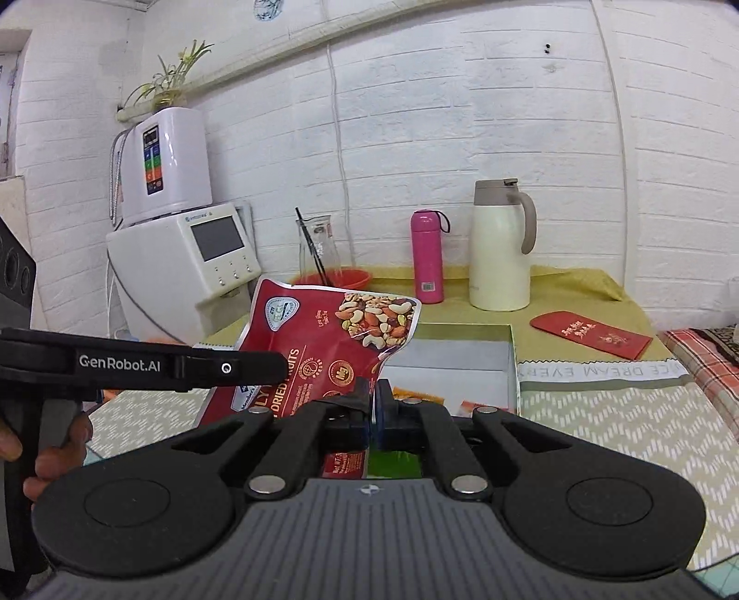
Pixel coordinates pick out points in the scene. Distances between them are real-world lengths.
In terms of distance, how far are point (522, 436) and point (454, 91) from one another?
78.4 cm

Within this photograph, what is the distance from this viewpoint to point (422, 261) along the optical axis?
0.73m

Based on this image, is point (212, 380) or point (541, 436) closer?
point (541, 436)

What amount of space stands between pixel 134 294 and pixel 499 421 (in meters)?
1.07

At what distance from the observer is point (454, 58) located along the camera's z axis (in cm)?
62.7

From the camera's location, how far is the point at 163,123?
0.67m

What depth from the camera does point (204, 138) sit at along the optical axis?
0.79 meters

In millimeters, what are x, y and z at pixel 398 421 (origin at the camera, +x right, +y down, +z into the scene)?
(8, 35, 95)

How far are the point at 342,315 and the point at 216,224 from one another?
0.76 metres

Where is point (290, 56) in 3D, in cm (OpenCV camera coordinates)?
(-21.6, -65.3, 73.5)

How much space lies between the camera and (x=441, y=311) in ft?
2.32

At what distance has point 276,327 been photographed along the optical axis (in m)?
0.21

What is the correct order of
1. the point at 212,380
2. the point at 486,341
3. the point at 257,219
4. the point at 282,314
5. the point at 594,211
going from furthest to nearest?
the point at 257,219 > the point at 594,211 > the point at 486,341 > the point at 282,314 > the point at 212,380

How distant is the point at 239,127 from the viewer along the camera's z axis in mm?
846

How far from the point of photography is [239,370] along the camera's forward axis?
0.426 feet

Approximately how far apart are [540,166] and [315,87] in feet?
1.90

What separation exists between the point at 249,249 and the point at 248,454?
3.022 feet

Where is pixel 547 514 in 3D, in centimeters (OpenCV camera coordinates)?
(2.8, 3.4, 4.2)

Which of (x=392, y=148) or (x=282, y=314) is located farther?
(x=392, y=148)

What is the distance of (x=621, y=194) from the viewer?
1.971 ft

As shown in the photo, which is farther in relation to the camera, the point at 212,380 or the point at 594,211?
the point at 594,211

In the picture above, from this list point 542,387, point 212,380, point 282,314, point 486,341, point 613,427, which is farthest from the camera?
point 486,341

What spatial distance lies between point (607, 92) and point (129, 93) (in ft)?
4.94
